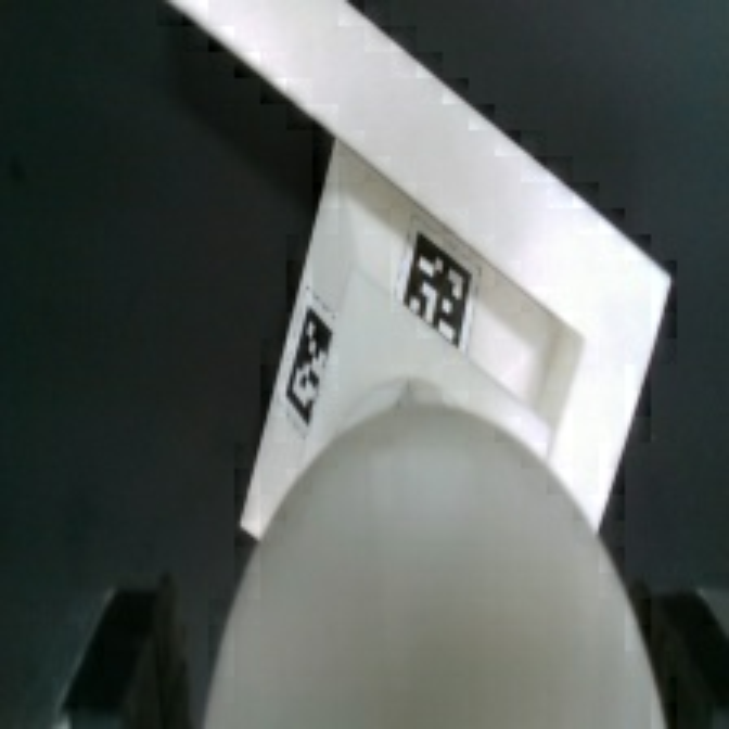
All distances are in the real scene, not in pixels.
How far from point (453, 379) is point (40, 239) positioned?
0.511 ft

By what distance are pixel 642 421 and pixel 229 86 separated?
0.166 metres

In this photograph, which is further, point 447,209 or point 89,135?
point 89,135

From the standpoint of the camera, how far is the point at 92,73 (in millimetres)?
182

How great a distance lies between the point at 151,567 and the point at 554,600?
17.6 cm

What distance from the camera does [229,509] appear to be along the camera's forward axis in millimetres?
197

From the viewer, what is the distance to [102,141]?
0.606 ft

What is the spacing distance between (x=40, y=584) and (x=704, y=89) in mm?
267

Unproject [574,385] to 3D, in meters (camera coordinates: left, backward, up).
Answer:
(-0.064, -0.162, -0.005)

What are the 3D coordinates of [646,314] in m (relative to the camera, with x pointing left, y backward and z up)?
(-0.085, -0.160, 0.008)

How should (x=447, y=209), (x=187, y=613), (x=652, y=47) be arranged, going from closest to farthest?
(x=447, y=209)
(x=652, y=47)
(x=187, y=613)

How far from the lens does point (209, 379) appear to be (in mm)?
192

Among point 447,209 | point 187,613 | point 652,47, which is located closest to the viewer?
point 447,209

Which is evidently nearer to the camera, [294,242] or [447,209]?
[447,209]

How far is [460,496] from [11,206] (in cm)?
19.1

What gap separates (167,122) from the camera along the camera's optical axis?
18.4 centimetres

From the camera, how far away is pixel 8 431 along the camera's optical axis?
0.640 ft

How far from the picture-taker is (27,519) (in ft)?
0.650

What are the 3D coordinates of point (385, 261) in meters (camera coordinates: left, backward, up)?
(-0.005, -0.171, 0.018)

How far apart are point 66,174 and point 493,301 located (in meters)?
0.154

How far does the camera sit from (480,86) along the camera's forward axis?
18.1 cm

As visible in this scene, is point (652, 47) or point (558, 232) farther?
point (652, 47)

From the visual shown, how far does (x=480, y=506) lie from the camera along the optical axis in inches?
2.55
